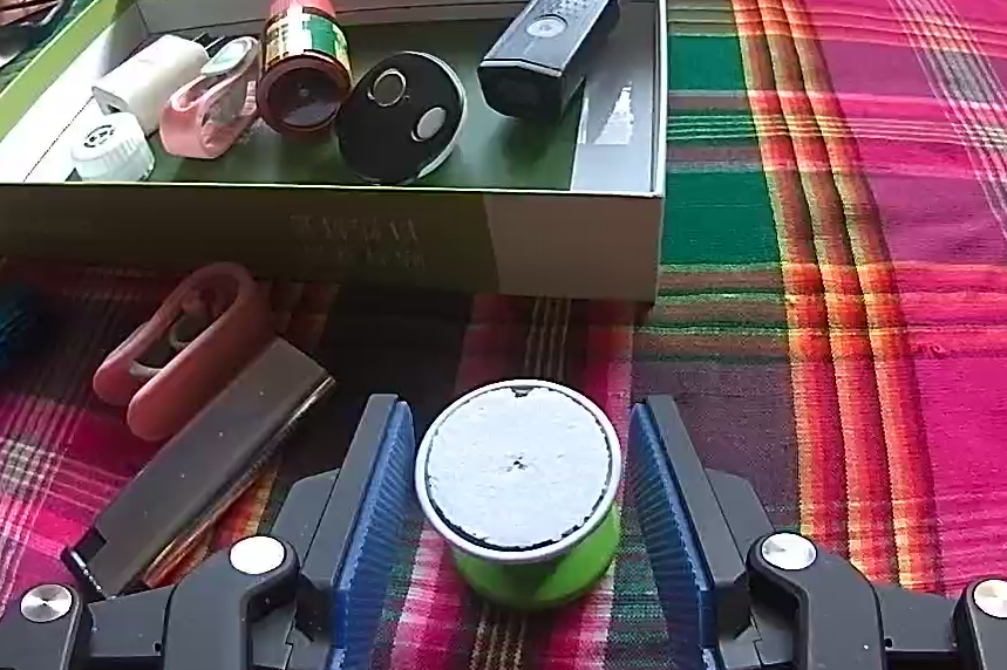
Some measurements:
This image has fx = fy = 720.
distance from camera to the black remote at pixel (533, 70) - 8.0 in
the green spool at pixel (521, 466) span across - 1.2 in
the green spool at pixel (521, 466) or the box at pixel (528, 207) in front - The green spool
